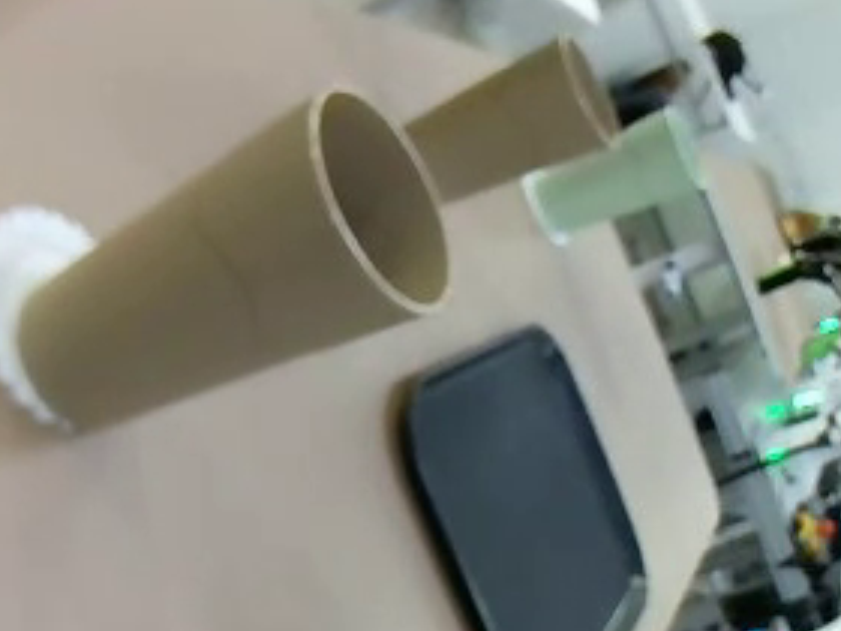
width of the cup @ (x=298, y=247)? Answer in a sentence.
It's about 7.2 centimeters across.
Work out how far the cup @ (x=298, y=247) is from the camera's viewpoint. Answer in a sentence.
It's roughly 33.9 centimeters from the lens.
